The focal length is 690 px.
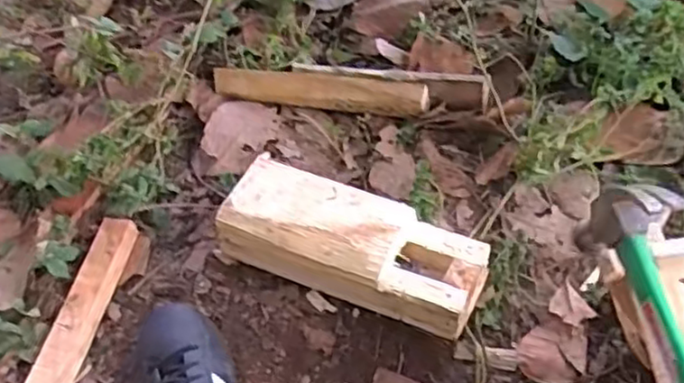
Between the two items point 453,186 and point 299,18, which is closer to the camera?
point 453,186

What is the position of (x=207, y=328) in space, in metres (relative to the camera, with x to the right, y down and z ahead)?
(-0.132, 0.134, 0.677)

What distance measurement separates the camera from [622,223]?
0.42 metres

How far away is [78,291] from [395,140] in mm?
382

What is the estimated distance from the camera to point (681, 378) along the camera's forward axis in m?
0.39

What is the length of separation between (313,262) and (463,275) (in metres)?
0.14

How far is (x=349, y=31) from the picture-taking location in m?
0.90

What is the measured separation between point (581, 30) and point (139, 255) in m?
0.59

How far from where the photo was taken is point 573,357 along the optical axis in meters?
0.66

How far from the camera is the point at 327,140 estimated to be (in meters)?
0.82

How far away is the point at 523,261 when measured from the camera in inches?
28.07

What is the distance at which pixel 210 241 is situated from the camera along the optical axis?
0.77 m

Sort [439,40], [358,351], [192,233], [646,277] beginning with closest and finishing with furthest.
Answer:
[646,277] < [358,351] < [192,233] < [439,40]

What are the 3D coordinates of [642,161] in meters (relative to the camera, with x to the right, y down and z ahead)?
(0.328, -0.033, 0.758)

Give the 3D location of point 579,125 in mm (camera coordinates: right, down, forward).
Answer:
(257, -71, 748)

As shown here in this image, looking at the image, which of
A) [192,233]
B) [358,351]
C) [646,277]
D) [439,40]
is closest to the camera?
[646,277]

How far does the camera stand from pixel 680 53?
75.9 cm

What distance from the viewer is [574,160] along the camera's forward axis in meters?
0.74

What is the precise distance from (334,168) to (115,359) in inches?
12.37

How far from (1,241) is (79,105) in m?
0.19

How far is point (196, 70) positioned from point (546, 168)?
0.44 meters

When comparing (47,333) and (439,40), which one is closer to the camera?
(47,333)

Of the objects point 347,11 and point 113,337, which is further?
point 347,11
